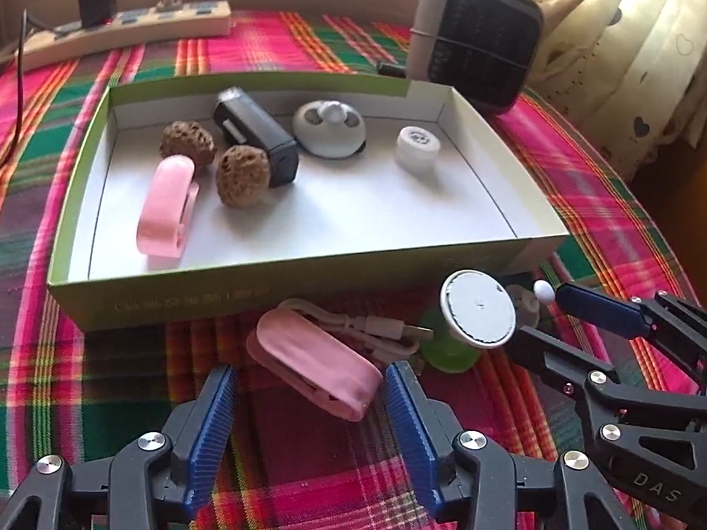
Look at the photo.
[request] Taking the pink case @ (325, 370) as the reference, is the box @ (357, 224) farther or closer from the camera's point of view?
[reply] Farther
[request] Judging by the image, which way, down or up, should the pink case @ (325, 370) go to reach the box @ (357, 224)?
[reply] Up
